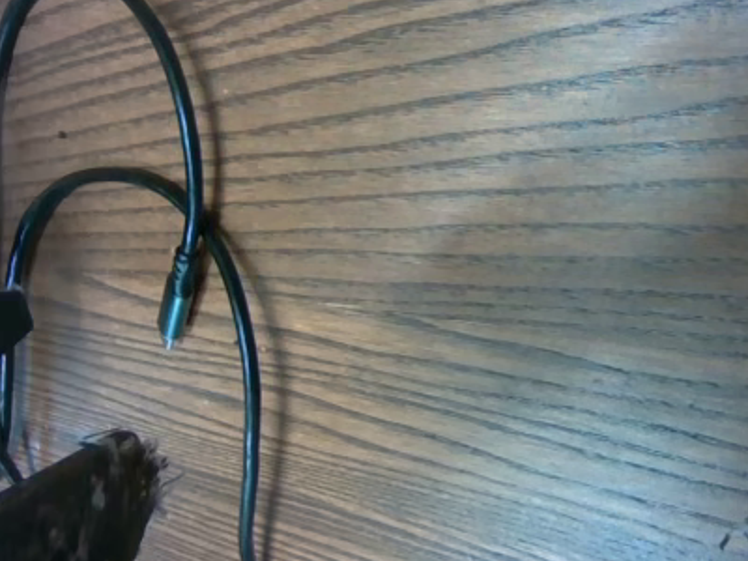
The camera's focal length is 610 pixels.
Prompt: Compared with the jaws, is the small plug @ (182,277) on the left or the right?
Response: left

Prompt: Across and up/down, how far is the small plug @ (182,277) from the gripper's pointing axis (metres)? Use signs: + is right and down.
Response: -0.093, 0.021

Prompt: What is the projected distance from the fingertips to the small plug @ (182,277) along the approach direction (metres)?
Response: 0.105

